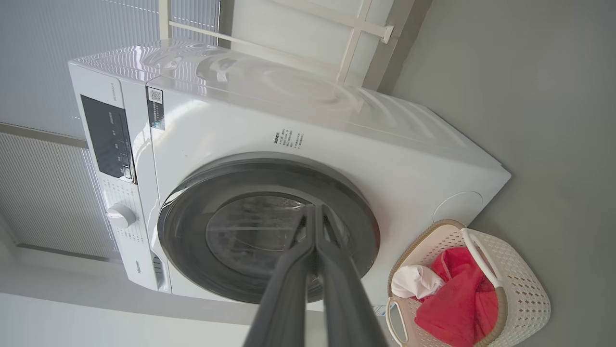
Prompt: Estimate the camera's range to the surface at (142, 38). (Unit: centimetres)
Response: 109.0

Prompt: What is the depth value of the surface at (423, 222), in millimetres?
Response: 542

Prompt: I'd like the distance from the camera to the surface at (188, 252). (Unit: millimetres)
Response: 552

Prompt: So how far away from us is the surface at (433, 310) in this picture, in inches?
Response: 18.3

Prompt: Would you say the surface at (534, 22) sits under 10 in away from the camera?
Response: No

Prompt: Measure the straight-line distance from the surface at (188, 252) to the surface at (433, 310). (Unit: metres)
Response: 0.545

